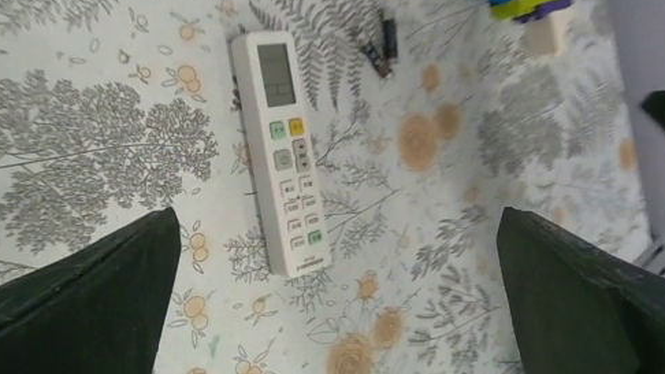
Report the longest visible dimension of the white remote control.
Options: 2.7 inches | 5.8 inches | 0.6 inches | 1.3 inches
5.8 inches
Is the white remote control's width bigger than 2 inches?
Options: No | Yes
No
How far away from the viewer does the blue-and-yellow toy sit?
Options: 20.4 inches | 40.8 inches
20.4 inches
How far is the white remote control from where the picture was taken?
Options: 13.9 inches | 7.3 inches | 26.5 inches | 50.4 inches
13.9 inches
